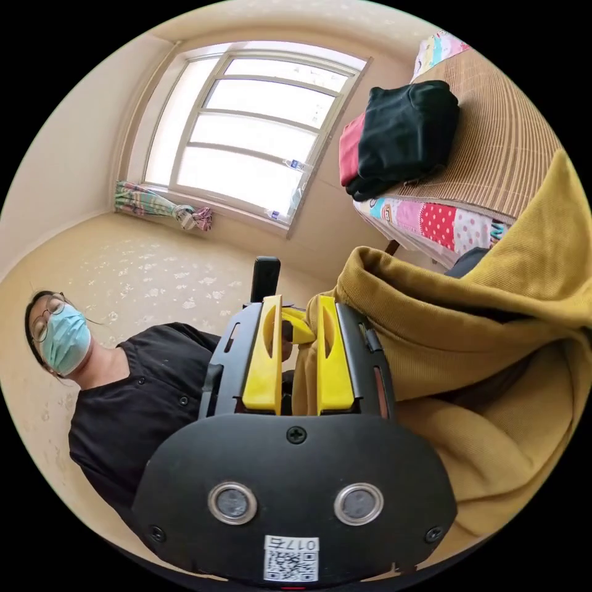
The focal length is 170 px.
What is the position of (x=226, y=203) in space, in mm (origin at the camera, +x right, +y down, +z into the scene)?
(-642, -936, 1403)

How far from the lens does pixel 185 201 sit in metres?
1.28

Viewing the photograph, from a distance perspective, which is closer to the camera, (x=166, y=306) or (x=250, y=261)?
(x=166, y=306)

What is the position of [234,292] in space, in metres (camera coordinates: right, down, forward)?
(-0.365, -0.066, 1.012)

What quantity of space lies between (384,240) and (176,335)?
1676mm

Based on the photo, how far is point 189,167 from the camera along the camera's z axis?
4.120 ft

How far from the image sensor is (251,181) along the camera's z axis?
1332 mm

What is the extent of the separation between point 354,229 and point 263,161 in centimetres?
102.3

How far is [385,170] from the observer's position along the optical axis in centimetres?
34.4

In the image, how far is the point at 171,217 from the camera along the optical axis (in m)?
1.29

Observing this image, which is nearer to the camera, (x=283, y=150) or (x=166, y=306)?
(x=166, y=306)

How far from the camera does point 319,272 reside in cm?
163.3

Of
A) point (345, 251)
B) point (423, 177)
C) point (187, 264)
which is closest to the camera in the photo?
point (423, 177)

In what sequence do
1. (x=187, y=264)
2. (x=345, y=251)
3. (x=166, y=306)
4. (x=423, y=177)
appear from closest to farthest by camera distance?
(x=423, y=177)
(x=166, y=306)
(x=187, y=264)
(x=345, y=251)

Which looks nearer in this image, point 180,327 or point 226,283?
point 180,327

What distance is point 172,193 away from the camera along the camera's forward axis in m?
1.24

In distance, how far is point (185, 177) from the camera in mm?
1310

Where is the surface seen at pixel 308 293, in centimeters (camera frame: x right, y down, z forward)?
(10.9, -8.0, 134.9)

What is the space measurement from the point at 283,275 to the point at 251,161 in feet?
3.66

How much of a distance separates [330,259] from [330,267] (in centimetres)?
8.2

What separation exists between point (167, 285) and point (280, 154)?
138.8 cm

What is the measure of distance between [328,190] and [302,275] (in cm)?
76.9

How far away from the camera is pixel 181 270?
3.160 feet
